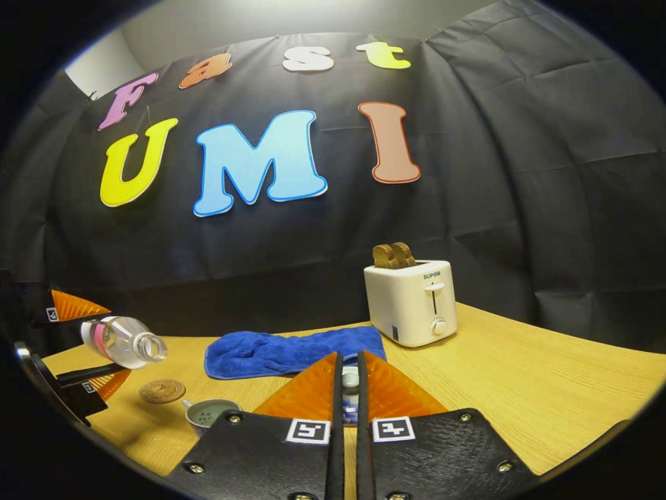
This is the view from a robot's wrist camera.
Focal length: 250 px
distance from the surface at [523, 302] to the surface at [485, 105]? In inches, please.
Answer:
roughly 27.7 inches
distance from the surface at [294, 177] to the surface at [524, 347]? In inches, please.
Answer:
roughly 27.7 inches
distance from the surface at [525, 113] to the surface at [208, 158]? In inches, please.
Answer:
roughly 38.0 inches
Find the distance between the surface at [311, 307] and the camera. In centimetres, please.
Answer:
roughly 64.8 centimetres
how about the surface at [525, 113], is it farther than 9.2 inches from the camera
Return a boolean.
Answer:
true
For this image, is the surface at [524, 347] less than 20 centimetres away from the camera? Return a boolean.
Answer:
false
